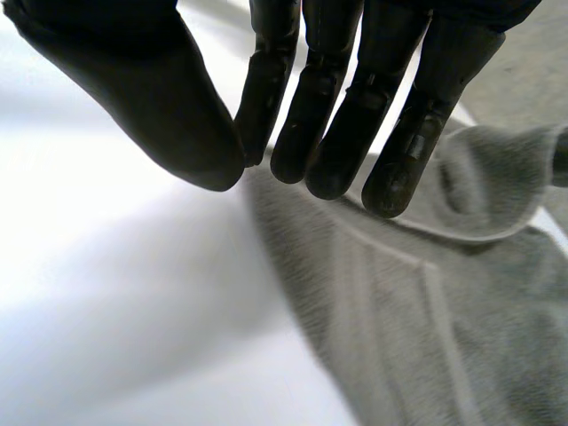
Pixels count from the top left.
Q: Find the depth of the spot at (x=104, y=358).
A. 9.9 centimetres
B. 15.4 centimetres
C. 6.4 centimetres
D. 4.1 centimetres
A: B
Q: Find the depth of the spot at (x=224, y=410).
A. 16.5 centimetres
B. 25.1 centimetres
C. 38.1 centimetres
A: A
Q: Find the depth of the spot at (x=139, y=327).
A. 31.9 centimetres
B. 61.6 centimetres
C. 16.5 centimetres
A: C
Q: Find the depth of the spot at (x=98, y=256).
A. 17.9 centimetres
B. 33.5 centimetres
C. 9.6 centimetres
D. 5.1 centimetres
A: A
